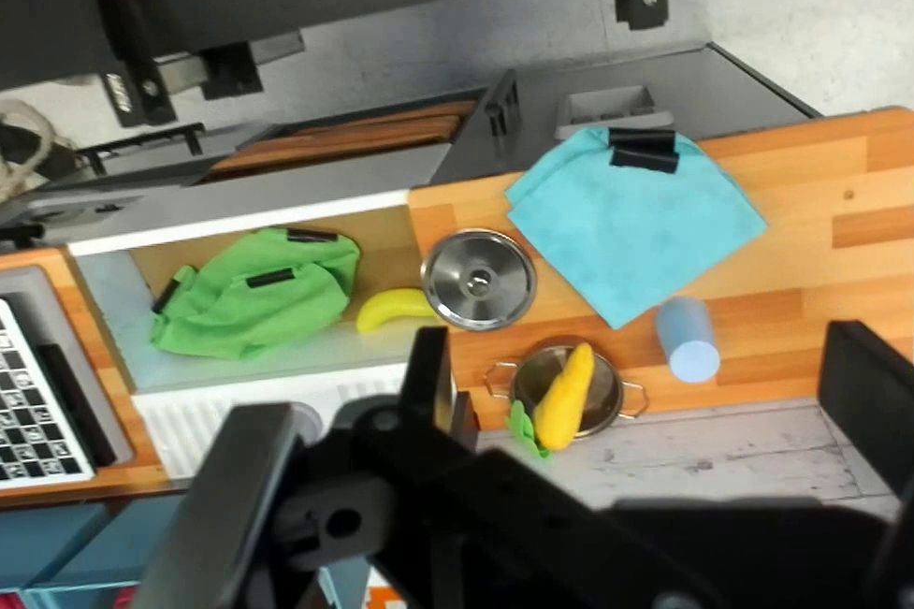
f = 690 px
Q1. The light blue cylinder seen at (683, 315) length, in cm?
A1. 7.6

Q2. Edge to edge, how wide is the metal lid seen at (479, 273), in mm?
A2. 99

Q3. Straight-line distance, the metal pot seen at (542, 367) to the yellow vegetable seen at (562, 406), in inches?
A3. 1.9

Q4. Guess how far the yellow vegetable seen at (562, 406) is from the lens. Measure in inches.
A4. 22.7

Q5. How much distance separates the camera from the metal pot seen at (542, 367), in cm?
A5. 61.3

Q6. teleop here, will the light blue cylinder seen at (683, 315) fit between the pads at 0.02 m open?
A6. no

